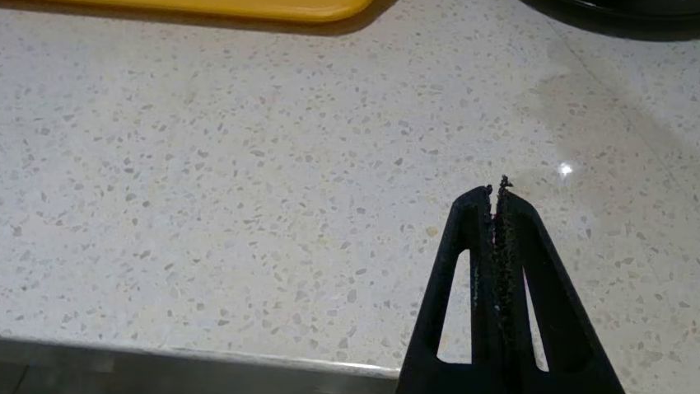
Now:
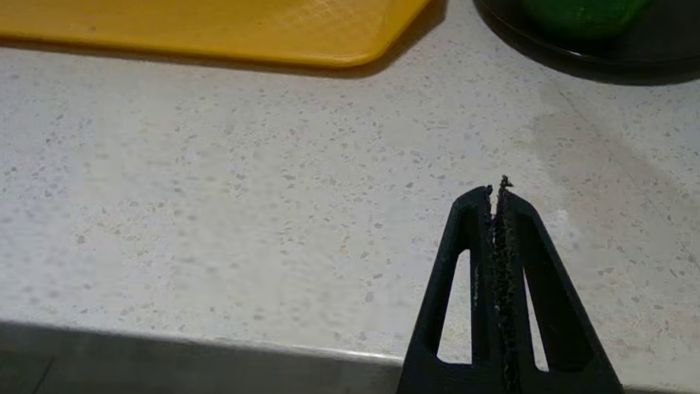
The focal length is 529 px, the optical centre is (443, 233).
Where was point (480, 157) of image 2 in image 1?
[479, 127]
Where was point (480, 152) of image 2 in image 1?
[479, 121]
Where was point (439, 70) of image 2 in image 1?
[432, 25]
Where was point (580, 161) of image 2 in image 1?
[594, 132]
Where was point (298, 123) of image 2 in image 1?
[269, 89]
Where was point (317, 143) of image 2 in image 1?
[291, 112]
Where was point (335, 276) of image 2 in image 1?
[311, 272]
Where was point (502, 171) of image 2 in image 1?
[504, 148]
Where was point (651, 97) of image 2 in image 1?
[675, 55]
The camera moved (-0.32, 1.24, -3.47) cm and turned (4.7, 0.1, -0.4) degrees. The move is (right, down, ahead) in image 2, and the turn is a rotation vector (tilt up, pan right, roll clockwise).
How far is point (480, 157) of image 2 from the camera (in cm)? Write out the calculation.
Match in image 1: (479, 127)
Lens distortion: small
Without the rotation = (479, 127) rotated by (-4.7, -0.1, 0.4) degrees = (478, 172)
Disparity in y = 172 − 157 = 15 px
Pixels from centre = 172 − 233 = -61 px
Depth = (focal length × move down − pixels from centre × move ahead) ÷ disparity = (529 × 1.24 − (-61) × (-3.47)) ÷ 15 = (655.96 − 211.67) ÷ 15 = 444.29 ÷ 15 = 29.6 cm
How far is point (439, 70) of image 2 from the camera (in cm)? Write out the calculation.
Match in image 1: (432, 25)
Lens distortion: small
Without the rotation = (432, 25) rotated by (-4.7, -0.1, 0.4) degrees = (433, 74)
Disparity in x = 433 − 439 = -6 px, too small to triangulate
Depth ≈ 32.6 cm
